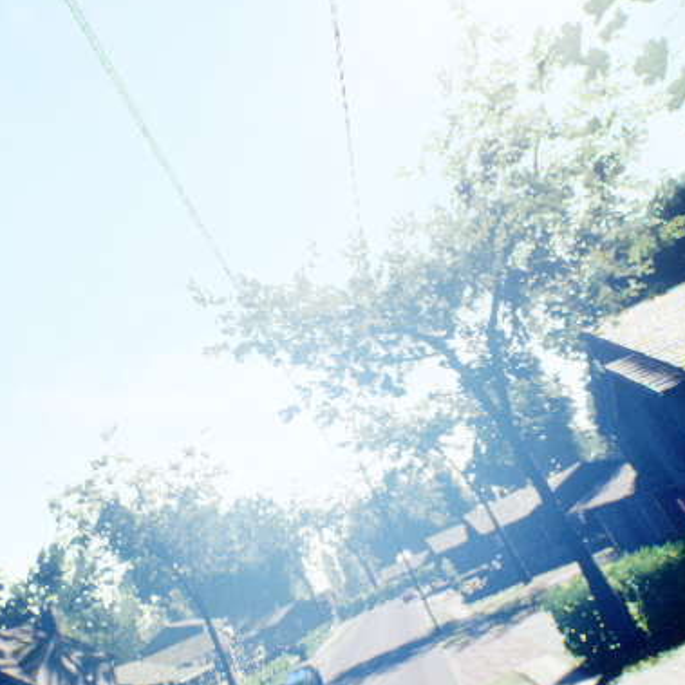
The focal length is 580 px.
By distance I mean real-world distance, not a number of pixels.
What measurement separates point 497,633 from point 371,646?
819 inches

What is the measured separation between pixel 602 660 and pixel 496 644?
379 inches

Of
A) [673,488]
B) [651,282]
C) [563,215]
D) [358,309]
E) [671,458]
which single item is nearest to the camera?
[563,215]

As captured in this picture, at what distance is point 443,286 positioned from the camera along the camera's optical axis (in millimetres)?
24011

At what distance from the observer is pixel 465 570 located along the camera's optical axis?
77.6 meters

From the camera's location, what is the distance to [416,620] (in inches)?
1999

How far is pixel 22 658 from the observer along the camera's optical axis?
32.2 meters

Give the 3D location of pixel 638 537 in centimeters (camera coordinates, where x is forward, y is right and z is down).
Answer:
(3585, 1715, 1173)

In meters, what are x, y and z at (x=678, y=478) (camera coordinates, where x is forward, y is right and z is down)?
(26.50, 14.16, 5.99)

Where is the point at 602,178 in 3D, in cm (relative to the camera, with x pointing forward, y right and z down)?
(1655, 665, -421)

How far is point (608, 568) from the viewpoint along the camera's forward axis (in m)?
19.6

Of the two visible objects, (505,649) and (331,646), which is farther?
(331,646)

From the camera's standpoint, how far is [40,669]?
30.7 meters

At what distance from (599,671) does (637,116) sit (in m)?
18.2

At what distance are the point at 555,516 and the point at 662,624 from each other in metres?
4.19

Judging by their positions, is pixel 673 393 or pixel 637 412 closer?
pixel 673 393

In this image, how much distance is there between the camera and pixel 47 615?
135 feet

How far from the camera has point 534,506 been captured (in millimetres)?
52463

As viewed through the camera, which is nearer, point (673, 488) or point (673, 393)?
point (673, 393)

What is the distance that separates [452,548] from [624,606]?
64.3m

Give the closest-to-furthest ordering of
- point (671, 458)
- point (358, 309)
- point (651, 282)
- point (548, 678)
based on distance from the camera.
1. point (548, 678)
2. point (358, 309)
3. point (671, 458)
4. point (651, 282)

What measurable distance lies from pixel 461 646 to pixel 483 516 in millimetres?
27314

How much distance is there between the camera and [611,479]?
39154 mm
